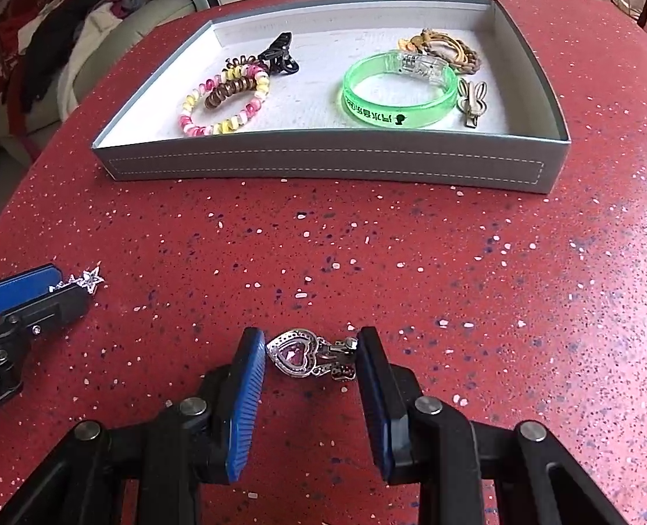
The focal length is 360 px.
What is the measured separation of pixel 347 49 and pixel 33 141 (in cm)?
137.0

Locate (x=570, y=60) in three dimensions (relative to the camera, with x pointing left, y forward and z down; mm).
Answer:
(-222, 221, -175)

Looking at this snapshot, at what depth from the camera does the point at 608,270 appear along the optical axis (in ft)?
0.429

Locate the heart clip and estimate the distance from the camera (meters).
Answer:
[312,356], 0.126 meters

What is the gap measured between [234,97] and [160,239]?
13.0cm

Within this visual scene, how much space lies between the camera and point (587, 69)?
212 mm

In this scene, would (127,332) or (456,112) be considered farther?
(456,112)

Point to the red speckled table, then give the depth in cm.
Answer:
(521, 271), 14.2 cm

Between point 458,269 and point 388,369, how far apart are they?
77 mm

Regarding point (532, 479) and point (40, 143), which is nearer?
point (532, 479)

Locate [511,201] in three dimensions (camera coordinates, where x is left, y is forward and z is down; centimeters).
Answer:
(-9.5, 16.1, -3.0)

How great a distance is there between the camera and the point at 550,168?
142 millimetres

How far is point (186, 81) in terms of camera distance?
288mm

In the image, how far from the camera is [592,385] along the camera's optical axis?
109mm

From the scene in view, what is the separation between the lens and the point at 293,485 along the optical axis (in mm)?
115

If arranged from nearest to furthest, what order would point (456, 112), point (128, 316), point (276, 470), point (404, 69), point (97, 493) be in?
point (97, 493) < point (276, 470) < point (128, 316) < point (456, 112) < point (404, 69)

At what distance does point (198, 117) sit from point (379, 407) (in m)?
0.248

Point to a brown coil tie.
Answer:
[233, 88]

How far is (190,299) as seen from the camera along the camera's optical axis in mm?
167

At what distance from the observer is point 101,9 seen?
0.789m
